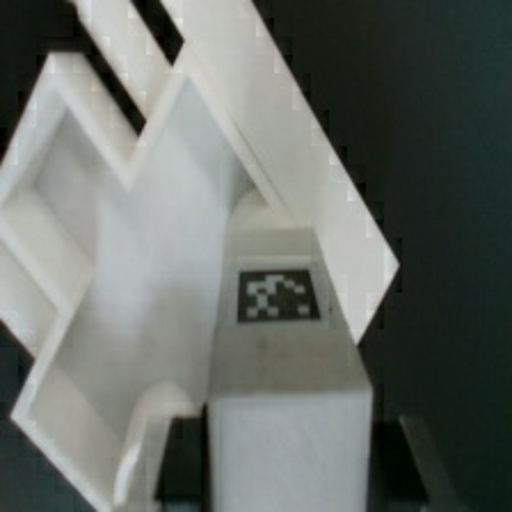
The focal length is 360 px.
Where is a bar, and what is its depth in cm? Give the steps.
Pixel: (286, 366)
Opposite edges: (213, 362), (360, 362)
Apparent size = 360 - 213 = 147 px
Physical size ≈ 2.9 cm
Depth = focal length * physical size / apparent size = 360 * 2.9 / 147 = 7.1 cm
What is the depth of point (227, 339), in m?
0.077
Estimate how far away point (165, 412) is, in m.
0.158
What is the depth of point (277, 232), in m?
0.122
